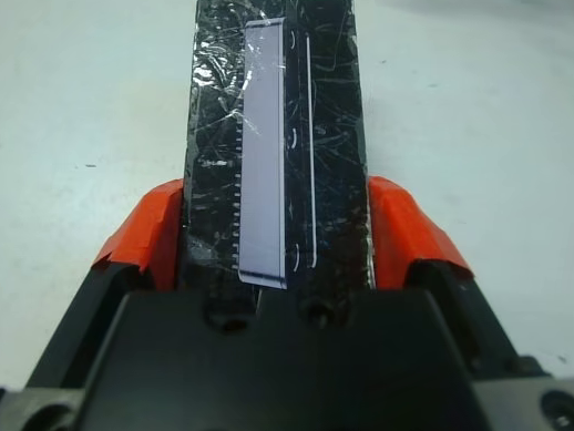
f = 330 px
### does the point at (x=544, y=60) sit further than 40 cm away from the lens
no

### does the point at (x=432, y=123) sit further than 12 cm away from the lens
yes

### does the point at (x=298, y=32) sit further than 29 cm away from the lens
no

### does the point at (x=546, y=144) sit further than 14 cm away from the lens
yes

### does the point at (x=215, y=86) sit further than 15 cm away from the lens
no

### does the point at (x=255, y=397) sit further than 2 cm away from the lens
yes

